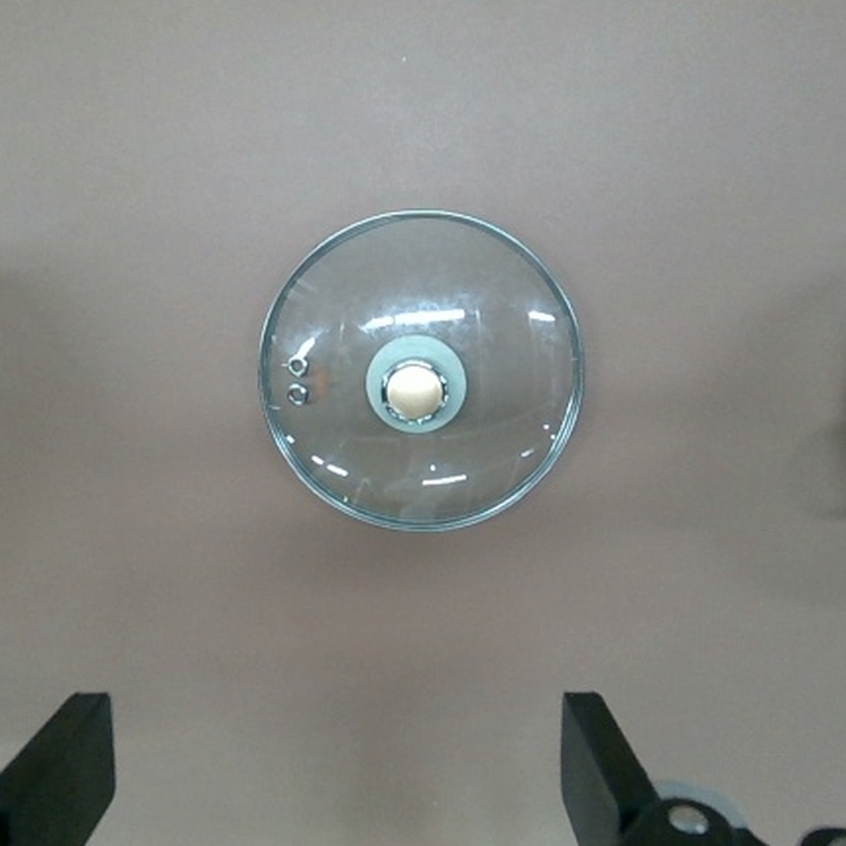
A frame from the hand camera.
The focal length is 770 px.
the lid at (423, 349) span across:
23.6 cm
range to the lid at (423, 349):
54.3 cm
